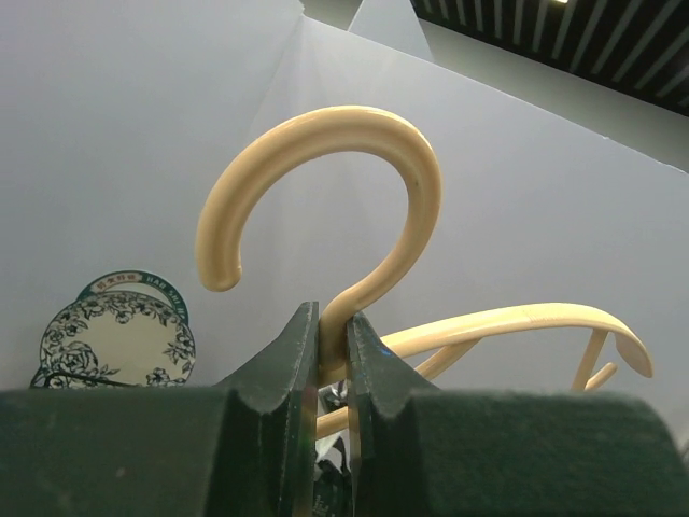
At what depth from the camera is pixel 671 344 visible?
0.681 meters

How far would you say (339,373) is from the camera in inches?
5.32

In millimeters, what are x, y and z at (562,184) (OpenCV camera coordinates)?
(390, -134, 721)

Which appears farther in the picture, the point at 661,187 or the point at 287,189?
the point at 287,189

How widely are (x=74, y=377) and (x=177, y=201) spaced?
0.425 m

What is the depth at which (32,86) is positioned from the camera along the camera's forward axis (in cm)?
56.9

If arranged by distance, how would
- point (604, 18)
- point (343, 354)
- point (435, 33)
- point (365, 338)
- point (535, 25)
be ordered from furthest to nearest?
point (435, 33) → point (535, 25) → point (604, 18) → point (343, 354) → point (365, 338)

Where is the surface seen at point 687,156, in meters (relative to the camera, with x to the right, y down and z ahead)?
(2.448, -0.736, 2.907)

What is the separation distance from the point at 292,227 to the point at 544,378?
1.904ft

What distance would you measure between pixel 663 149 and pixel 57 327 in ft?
12.154

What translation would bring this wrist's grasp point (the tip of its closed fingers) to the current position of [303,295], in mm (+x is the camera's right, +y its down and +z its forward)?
(-71, 55, 784)

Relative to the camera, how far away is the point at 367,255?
86.8 centimetres

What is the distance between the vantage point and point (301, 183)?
0.920m

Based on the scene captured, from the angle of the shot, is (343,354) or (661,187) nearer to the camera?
(343,354)

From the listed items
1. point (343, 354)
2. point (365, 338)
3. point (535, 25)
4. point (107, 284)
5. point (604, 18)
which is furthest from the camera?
point (535, 25)

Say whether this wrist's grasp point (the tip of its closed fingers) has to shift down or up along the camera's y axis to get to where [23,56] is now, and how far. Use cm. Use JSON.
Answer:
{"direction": "up", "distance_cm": 28.5}

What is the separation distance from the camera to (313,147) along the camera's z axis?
8.9 centimetres

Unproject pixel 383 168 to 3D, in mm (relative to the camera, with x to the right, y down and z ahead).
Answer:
(95, -187, 844)

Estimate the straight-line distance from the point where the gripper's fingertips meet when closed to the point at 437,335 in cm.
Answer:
4.2

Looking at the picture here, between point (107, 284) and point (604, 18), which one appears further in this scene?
point (604, 18)

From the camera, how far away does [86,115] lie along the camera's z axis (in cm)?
65.1

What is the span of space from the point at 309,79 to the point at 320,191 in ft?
0.794

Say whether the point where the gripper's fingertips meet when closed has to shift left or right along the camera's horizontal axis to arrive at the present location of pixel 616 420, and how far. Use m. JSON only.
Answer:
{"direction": "right", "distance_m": 0.023}

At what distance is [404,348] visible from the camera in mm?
153

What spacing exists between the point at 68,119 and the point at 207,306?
0.533 m

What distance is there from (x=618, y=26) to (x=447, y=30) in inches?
53.11

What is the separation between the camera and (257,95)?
0.930 m
